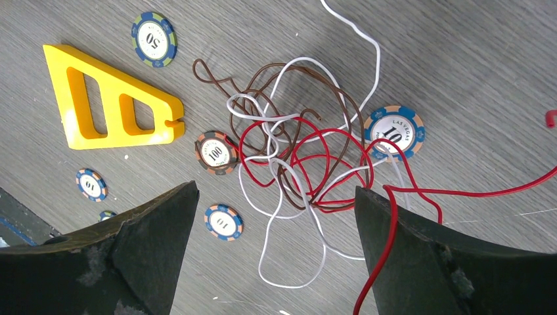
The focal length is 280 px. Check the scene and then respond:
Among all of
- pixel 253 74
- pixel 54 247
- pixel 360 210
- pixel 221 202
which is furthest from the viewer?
pixel 221 202

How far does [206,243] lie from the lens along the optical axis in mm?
295

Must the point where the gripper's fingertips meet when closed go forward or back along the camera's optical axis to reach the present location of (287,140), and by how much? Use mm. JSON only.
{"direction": "forward", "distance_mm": 69}

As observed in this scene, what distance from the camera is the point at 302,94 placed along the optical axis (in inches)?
7.94

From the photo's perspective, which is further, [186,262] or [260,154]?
[186,262]

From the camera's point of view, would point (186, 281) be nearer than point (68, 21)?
No

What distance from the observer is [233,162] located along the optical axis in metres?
0.240

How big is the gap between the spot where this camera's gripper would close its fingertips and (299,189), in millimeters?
86

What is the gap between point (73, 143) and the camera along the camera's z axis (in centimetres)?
27.0

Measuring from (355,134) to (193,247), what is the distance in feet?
0.690

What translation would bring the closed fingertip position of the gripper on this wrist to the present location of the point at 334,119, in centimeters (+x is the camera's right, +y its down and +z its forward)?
(4.2, -4.4, 5.2)

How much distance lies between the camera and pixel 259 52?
0.653 ft

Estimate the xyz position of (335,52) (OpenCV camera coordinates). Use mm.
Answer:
(36, -69, 184)

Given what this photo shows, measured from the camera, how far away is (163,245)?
4.29 inches

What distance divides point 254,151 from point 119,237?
0.157 metres

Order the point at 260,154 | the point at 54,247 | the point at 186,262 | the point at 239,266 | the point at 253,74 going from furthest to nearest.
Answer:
the point at 186,262
the point at 239,266
the point at 260,154
the point at 253,74
the point at 54,247

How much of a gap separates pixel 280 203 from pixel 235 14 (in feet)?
0.493

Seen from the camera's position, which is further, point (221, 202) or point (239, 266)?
point (239, 266)

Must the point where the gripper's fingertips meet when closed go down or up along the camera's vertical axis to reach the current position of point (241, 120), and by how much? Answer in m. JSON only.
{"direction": "up", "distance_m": 0.047}

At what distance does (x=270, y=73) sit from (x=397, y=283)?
0.156 m

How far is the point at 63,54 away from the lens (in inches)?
9.16

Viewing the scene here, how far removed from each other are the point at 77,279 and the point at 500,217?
0.238m

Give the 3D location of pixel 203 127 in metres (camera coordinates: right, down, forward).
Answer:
(-0.065, -0.026, 0.239)

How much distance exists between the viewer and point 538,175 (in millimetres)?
177

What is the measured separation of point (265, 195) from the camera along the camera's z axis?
24.7 cm

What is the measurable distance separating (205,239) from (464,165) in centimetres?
23.9

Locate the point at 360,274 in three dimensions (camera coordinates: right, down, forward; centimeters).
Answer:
(7.1, 10.3, 25.0)
